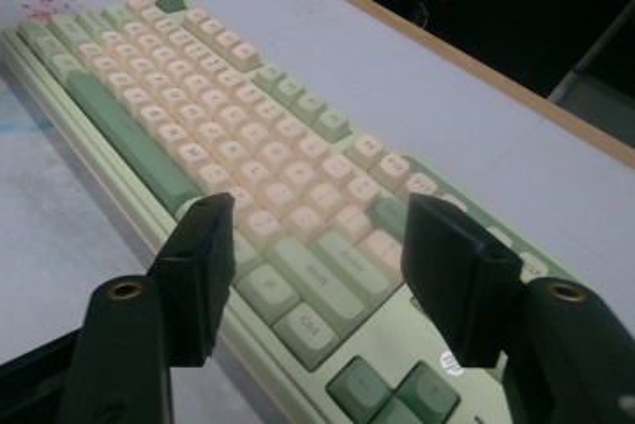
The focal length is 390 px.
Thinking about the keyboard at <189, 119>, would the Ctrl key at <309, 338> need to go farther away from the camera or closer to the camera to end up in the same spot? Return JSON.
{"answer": "farther"}
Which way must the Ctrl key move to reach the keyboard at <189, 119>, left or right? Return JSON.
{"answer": "left"}
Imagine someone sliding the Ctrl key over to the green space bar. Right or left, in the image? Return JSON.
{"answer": "left"}
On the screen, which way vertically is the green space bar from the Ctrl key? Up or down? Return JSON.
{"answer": "up"}
